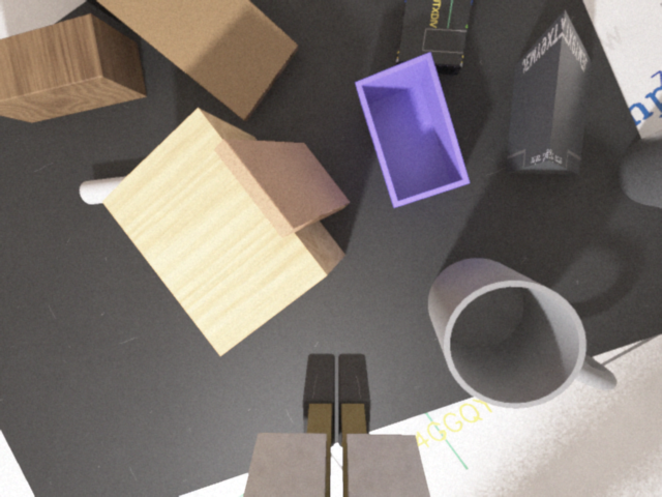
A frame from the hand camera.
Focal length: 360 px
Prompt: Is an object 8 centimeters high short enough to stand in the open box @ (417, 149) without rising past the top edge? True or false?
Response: False

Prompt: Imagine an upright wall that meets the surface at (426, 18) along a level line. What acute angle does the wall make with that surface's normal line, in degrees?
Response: 0°

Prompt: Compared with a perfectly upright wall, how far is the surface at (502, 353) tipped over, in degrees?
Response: 0°

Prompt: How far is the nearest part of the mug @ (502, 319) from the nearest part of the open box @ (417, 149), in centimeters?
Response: 5 centimeters

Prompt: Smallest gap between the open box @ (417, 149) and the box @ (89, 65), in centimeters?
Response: 17 centimeters

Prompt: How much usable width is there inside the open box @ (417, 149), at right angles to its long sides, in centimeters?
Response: 4 centimeters

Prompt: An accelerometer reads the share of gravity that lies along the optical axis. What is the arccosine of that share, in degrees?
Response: 11°

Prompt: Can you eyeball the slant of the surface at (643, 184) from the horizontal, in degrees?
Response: 83°

